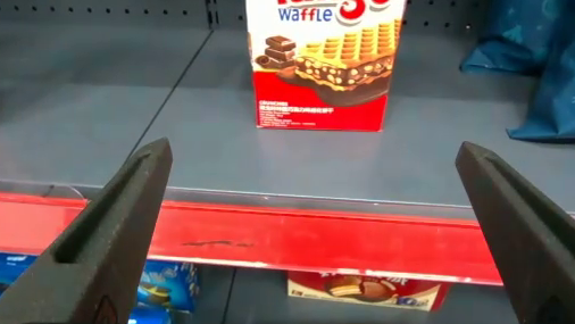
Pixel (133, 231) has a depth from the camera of 9 centimeters.
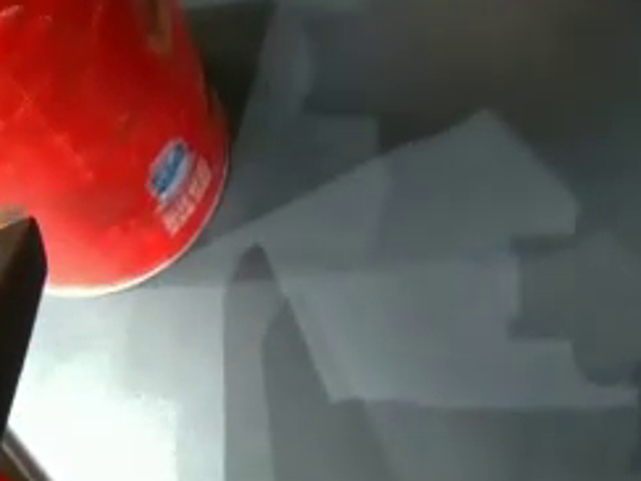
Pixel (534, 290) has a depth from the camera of 21 centimeters.
